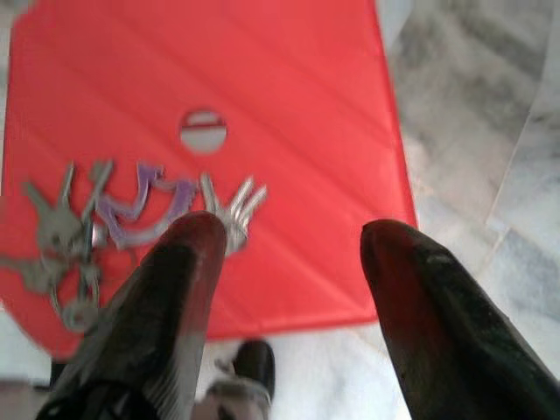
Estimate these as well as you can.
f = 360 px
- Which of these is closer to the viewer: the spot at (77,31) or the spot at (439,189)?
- The spot at (77,31)
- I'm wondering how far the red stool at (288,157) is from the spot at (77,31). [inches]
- 7 inches
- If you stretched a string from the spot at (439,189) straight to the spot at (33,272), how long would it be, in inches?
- 25 inches
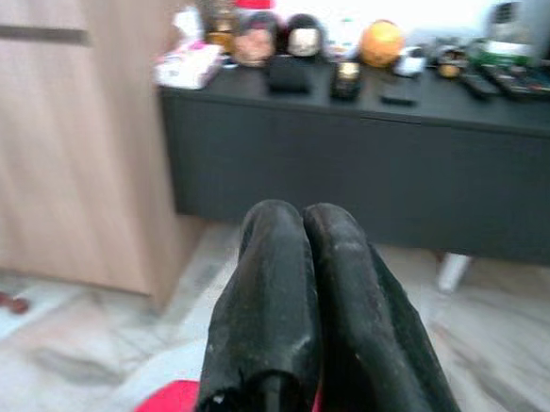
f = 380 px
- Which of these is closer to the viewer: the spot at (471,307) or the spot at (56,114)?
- The spot at (56,114)
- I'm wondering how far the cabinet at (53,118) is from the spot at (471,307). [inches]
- 43 inches
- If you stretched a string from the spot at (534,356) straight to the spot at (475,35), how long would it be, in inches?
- 32 inches
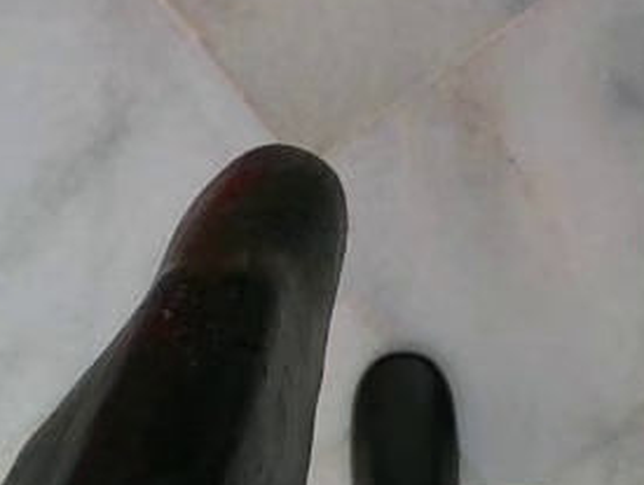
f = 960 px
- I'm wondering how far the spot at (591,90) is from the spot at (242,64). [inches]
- 10 inches
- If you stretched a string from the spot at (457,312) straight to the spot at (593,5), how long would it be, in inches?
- 9 inches
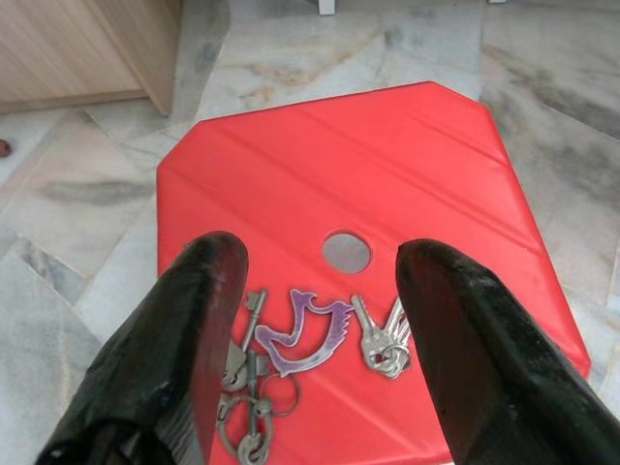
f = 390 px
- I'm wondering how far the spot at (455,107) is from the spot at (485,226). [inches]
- 4 inches
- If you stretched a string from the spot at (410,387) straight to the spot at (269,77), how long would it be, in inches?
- 31 inches
